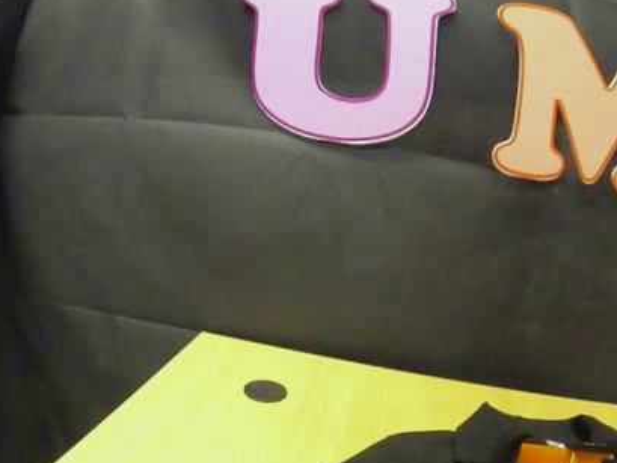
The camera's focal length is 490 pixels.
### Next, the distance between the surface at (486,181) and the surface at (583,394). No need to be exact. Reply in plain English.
42 cm

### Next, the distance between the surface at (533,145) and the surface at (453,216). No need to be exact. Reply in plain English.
18 cm

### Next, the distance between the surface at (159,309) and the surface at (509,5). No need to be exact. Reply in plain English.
78 cm

